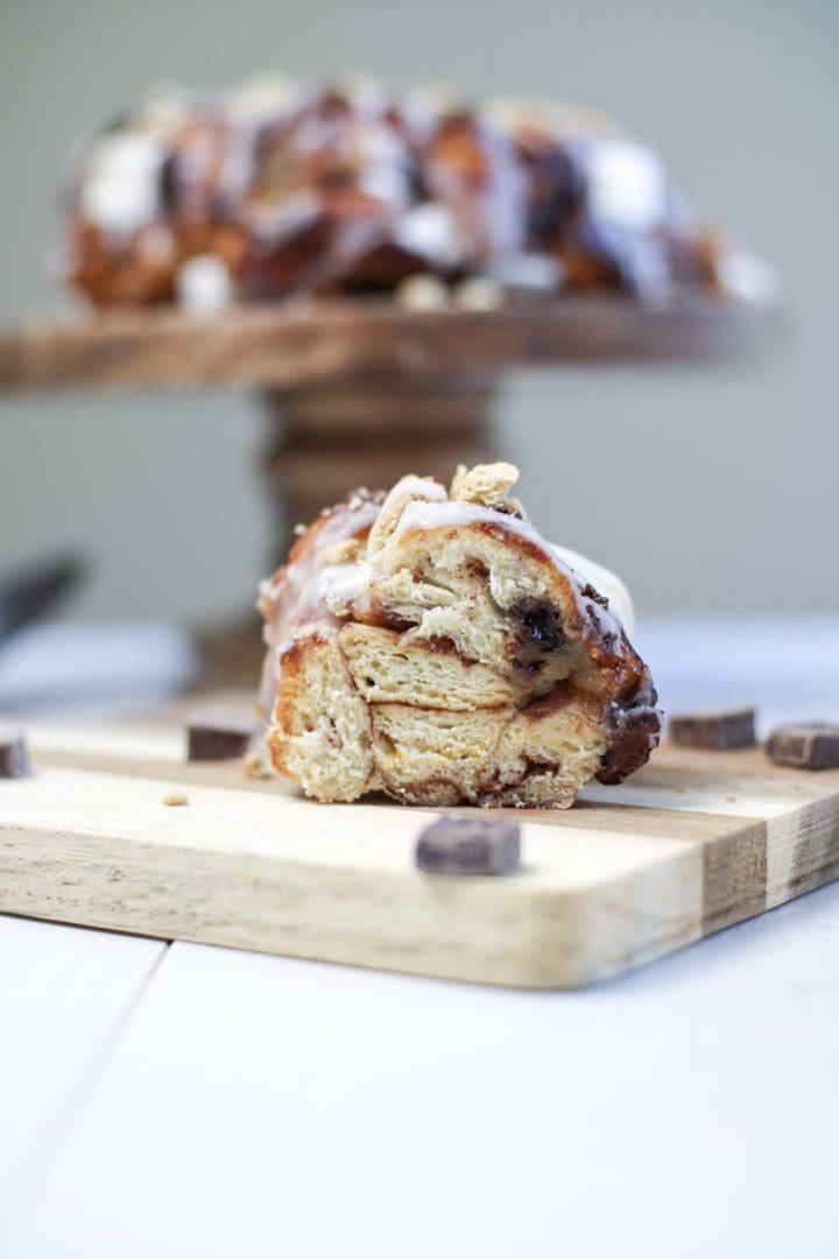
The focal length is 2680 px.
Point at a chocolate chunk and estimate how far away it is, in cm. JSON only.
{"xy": [470, 846], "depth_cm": 53.2}
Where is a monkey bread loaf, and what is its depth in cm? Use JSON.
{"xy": [448, 652], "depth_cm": 60.6}
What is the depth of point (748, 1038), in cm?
51.2
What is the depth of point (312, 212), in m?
0.836
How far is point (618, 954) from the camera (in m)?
0.534
